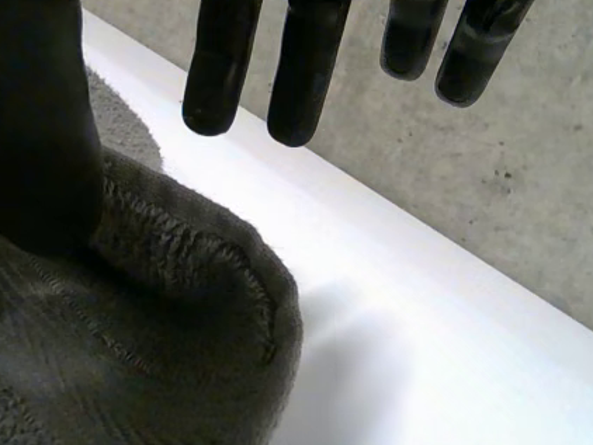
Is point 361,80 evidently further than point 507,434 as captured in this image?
Yes

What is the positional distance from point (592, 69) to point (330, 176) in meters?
0.237

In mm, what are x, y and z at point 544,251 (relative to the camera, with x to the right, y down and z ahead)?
(219, 26, 514)

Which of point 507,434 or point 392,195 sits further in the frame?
point 392,195

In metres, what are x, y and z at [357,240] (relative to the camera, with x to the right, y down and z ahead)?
(0.045, 0.014, 0.426)

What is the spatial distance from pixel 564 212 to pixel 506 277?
7.4 centimetres

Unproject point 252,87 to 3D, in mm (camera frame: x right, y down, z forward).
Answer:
(-51, -153, 625)

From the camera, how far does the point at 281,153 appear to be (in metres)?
0.536

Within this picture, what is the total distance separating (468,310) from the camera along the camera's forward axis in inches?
16.29

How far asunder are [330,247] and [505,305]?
0.533ft

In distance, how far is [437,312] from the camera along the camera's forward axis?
38.7cm

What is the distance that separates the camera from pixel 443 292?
419 millimetres

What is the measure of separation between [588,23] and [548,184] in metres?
0.137

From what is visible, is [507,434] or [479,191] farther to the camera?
[479,191]

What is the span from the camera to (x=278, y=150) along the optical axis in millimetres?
538

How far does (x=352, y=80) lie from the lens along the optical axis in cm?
57.6

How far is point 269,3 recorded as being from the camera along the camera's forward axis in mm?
606

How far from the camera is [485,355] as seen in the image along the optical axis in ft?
1.202

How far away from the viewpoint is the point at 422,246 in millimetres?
486

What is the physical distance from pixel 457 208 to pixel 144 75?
34.2cm

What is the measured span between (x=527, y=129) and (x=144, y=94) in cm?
34.8
